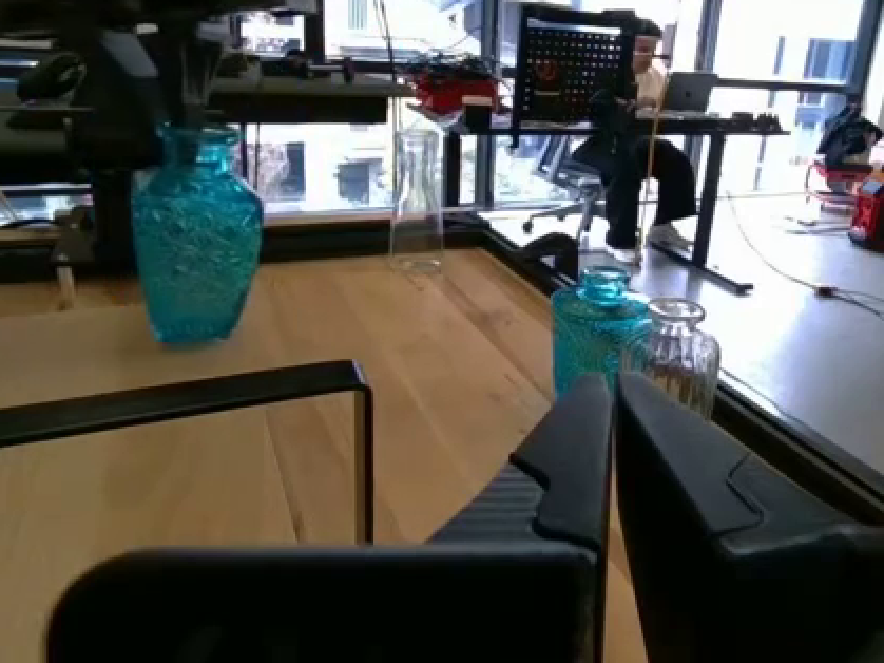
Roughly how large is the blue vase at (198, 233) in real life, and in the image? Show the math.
Actual size ≈ 13.0 cm
Opposite edges: (191, 130), (207, 338)
Size in the image = sqrt((207 - 191)^2 + (338 - 130)^2) = 209 px
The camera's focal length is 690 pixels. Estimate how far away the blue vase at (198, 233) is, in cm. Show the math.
Depth = focal length * actual size / size in the image = 690 * 13.0 / 209 = 42.9 cm
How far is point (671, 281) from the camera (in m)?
3.524
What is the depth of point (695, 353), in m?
0.399
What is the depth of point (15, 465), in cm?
30.5
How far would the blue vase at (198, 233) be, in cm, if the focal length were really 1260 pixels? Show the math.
Depth = focal length * actual size / size in the image = 1260 * 13.0 / 209 = 78.4 cm
